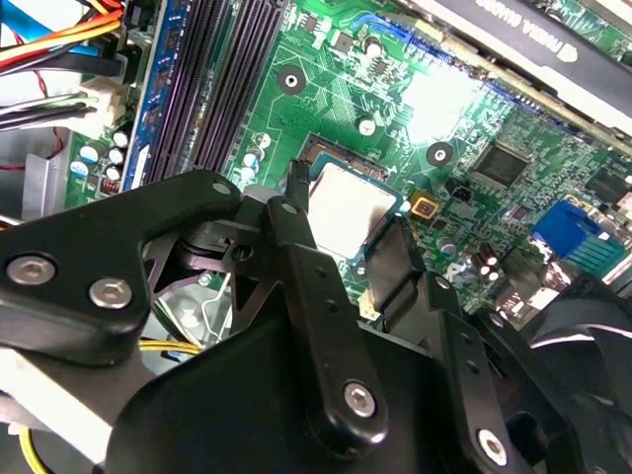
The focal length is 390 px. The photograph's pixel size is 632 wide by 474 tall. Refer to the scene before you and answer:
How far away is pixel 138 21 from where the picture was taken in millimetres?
140

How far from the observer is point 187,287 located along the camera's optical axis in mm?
237

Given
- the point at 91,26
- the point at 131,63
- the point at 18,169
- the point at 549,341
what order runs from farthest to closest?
1. the point at 18,169
2. the point at 549,341
3. the point at 131,63
4. the point at 91,26

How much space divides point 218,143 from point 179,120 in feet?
0.062

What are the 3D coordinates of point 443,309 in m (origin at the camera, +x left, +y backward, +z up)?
(-0.036, -0.109, -0.021)

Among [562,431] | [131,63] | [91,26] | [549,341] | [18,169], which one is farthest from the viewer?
[18,169]

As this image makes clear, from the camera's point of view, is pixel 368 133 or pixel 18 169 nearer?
pixel 368 133

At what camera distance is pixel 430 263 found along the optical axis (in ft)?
0.705

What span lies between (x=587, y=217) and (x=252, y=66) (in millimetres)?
175

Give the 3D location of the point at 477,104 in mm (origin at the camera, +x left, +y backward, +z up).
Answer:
(-71, -169, 57)

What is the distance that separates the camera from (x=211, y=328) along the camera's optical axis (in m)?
0.227

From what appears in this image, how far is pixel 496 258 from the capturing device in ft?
0.665

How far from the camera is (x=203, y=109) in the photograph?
170 millimetres

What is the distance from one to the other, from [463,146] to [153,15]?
14.0cm

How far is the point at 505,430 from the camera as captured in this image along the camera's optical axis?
7.4 cm

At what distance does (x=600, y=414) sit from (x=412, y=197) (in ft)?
0.363

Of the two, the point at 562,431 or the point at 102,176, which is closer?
the point at 562,431

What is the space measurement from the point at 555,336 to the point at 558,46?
0.124m

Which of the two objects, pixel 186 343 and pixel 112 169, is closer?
pixel 112 169

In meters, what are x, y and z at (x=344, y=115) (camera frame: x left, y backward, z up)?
(-0.013, -0.172, 0.053)

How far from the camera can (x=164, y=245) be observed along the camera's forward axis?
0.091m

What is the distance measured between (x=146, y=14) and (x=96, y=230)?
0.348ft

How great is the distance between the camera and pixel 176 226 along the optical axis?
0.088 m
